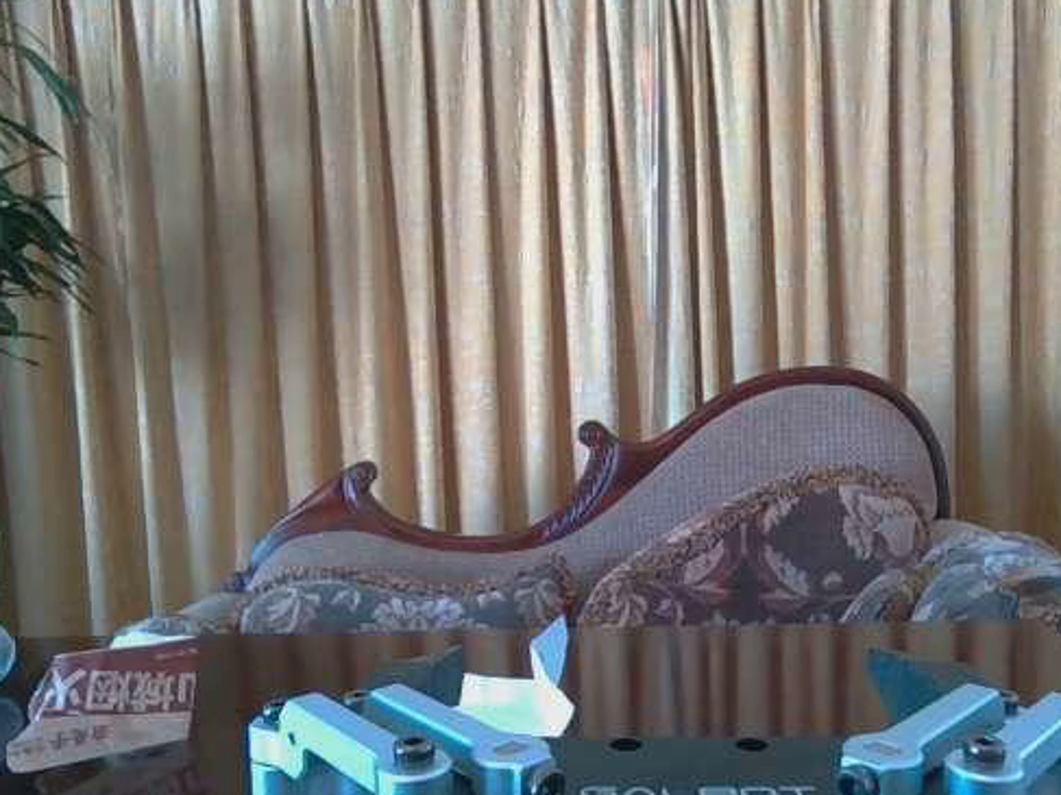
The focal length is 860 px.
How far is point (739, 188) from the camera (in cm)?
247.5
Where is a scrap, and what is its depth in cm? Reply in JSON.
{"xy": [521, 693], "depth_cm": 60.2}
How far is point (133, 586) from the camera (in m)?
2.61
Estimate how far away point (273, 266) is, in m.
2.53
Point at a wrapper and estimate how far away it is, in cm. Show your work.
Pixel: (103, 693)
Opposite edges: (93, 650), (111, 757)
Apparent size = √((111 - 93)² + (757 - 650)²) = 109 px
Real size ≈ 7.1 cm
Depth = focal length · real size / apparent size = 860 · 7.1 / 109 = 56.0 cm
